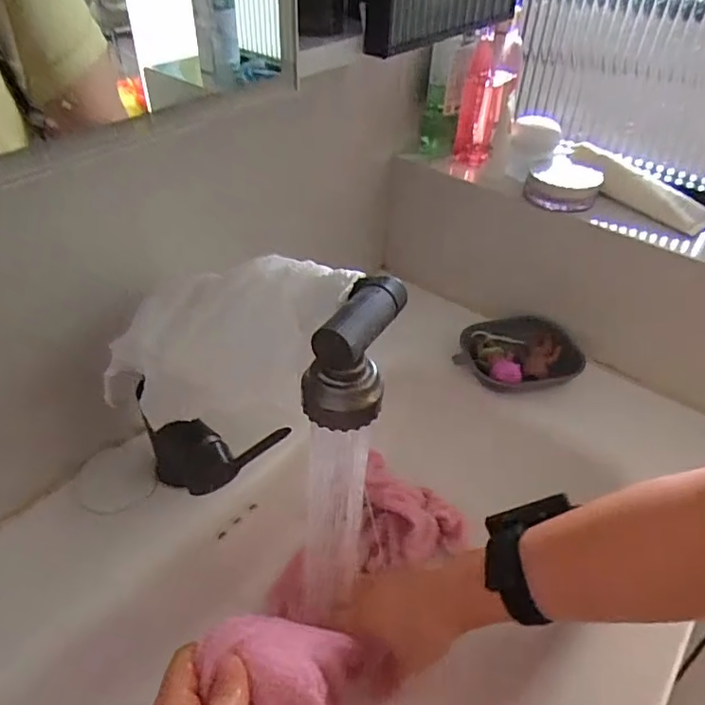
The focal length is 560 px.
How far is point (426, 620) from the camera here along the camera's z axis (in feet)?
1.397

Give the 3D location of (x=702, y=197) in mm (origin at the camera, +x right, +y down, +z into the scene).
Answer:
(353, -156, 561)

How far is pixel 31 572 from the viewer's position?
1.444 ft

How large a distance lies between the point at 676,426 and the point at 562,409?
10.7 centimetres

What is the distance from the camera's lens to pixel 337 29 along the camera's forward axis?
0.394 m

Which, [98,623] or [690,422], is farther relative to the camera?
[690,422]

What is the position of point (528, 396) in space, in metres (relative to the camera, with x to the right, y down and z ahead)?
(0.185, 0.046, 0.585)

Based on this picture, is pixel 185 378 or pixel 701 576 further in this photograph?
pixel 185 378

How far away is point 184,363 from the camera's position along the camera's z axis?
0.395 metres

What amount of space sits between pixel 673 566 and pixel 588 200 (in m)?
0.372

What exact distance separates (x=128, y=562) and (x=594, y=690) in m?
0.375

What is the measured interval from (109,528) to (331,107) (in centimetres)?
41.4

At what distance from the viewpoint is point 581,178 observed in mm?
601

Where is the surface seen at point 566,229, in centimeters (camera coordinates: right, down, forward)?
(22.2, -12.8, 57.8)

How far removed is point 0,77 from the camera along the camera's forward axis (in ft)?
1.628

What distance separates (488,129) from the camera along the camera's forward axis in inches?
25.84

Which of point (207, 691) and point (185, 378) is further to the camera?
point (185, 378)

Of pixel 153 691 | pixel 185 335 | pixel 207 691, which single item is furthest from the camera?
pixel 153 691

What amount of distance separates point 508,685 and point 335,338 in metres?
0.313

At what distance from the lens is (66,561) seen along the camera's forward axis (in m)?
0.452

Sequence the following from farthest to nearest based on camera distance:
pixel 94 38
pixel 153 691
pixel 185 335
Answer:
pixel 94 38, pixel 153 691, pixel 185 335

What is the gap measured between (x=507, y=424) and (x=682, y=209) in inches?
10.80

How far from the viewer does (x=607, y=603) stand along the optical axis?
354 mm
